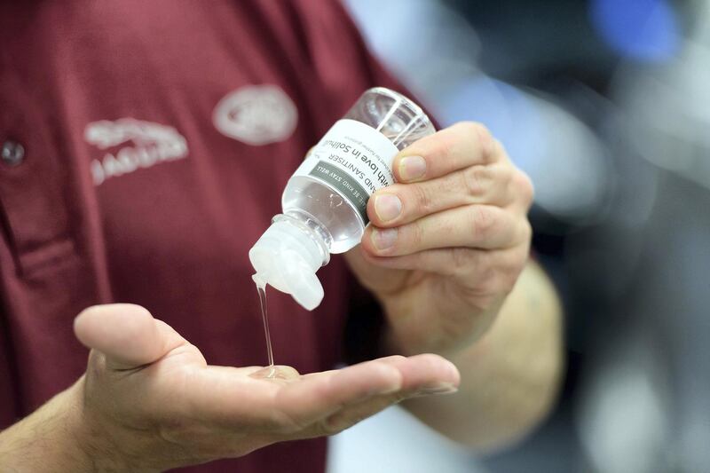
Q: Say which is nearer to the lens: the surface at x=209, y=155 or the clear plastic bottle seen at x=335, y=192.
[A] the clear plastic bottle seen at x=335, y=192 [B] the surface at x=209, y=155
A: [A]
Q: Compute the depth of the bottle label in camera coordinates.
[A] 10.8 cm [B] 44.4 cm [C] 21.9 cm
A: [B]
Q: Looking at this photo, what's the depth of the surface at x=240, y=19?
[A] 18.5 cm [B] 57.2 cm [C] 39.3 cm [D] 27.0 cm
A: [B]
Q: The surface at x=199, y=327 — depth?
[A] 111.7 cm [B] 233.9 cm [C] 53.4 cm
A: [C]
